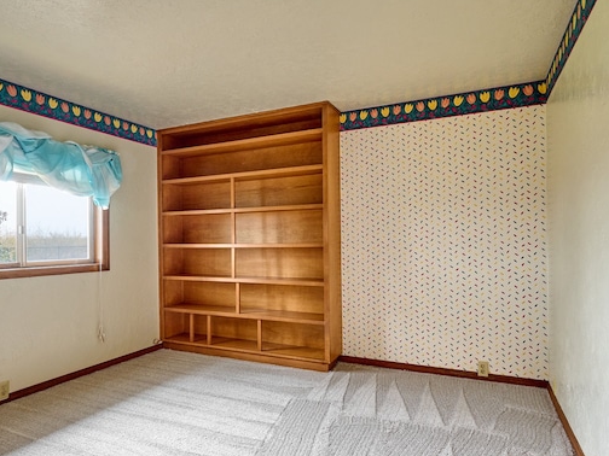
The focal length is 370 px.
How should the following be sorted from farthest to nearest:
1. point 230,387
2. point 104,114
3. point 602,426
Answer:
point 104,114, point 230,387, point 602,426

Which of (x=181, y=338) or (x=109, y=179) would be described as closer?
(x=109, y=179)

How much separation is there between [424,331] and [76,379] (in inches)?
119

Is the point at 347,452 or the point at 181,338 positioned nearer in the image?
the point at 347,452

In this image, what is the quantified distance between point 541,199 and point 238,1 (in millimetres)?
2591

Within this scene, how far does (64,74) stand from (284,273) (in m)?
2.47

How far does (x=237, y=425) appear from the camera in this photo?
2345mm

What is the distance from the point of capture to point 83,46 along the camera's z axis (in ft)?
7.33

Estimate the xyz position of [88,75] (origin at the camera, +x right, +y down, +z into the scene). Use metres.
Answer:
(-1.56, -1.10, 2.64)

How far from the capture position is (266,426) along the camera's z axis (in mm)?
2335

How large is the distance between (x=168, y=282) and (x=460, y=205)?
3.10 metres

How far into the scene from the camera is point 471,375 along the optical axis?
3.16 m

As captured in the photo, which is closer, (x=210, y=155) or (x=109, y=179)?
(x=109, y=179)

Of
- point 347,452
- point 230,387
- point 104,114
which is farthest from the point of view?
point 104,114

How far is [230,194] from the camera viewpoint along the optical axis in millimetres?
3996

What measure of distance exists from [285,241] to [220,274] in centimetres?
89

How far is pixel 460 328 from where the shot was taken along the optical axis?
10.5 ft

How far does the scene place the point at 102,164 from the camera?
3.26 meters

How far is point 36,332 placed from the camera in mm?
2796

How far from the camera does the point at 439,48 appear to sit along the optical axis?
8.11 feet

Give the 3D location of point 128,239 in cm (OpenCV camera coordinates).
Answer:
(-180, 12, 369)

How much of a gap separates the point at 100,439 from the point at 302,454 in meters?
1.21

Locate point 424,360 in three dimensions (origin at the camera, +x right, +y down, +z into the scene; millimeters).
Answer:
(1049, 1168, 3314)
